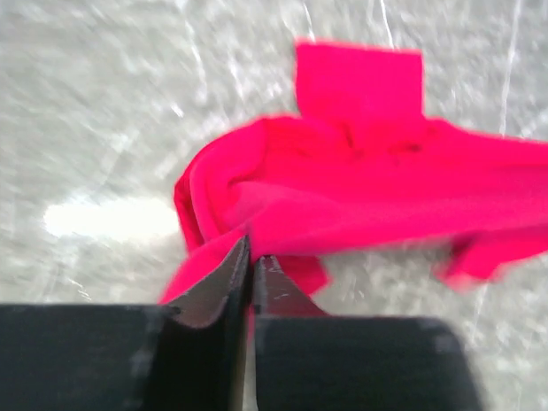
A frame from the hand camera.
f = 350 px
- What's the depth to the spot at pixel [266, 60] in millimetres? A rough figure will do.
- 361 millimetres.
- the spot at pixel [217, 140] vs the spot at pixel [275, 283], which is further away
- The spot at pixel [217, 140].
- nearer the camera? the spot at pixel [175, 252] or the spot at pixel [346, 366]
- The spot at pixel [346, 366].
